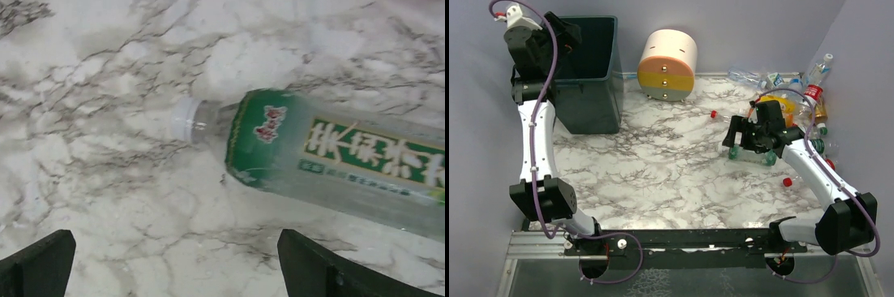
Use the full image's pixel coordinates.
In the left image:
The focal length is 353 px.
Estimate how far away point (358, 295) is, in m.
0.081
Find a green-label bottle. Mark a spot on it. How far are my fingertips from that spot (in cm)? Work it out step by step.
Where the fingertips would meet: at (173, 236), depth ≈ 14.9 cm
Green-label bottle: at (371, 163), depth ≈ 18.5 cm
Forward = object depth − fingertip depth = 18.5 − 14.9 = 3.6 cm
Right of the fingertips ≈ 10.2 cm
Down from the fingertips ≈ -3.4 cm
Straight-line distance = √(forward² + right² + down²) = √(3.6² + 10.2² + (-3.4)²) = 11.3 cm
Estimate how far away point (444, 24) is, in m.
0.208
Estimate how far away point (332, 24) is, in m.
0.228
